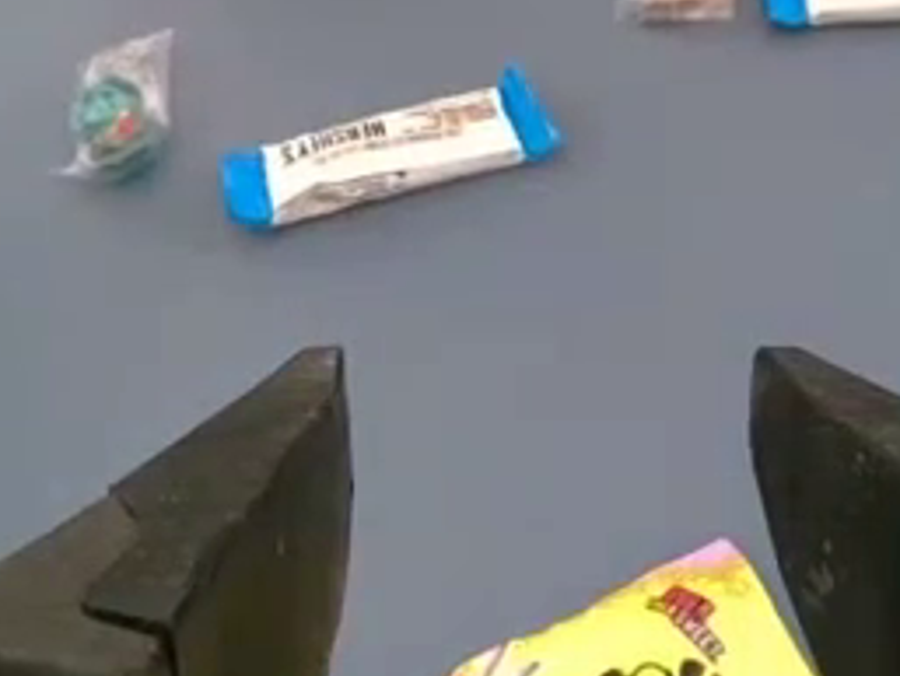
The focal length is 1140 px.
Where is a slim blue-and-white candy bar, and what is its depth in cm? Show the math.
Location: (365, 159)
Edges: (225, 191), (544, 109)
Size in pixels = √((544 - 225)² + (191 - 109)²) = 329 px
True size ≈ 9.2 cm
Depth = focal length × true size / size in pixels = 1140 × 9.2 / 329 = 31.9 cm
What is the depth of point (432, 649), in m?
0.229
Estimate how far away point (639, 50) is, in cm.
34.8
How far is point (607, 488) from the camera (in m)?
0.248
